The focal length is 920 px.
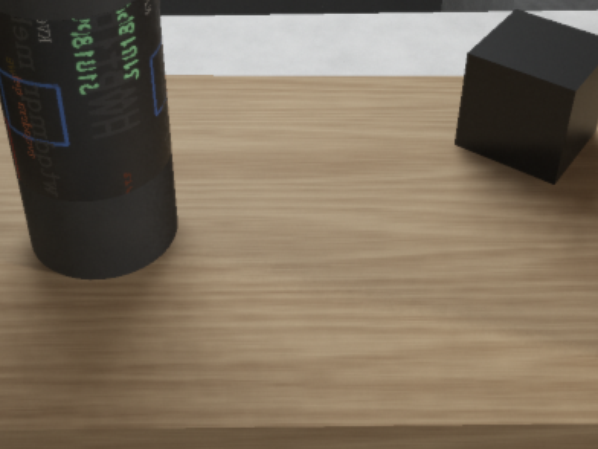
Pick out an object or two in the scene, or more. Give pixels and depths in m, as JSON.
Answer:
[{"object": "cube", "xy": [534, 93], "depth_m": 0.389}]

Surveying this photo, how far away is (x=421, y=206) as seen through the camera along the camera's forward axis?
0.398m

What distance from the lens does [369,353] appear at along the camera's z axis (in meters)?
0.337

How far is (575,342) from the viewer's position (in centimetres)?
34.2

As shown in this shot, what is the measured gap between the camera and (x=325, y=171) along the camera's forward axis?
41.5 centimetres

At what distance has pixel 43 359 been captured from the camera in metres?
0.334

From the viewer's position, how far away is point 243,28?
42.80 inches
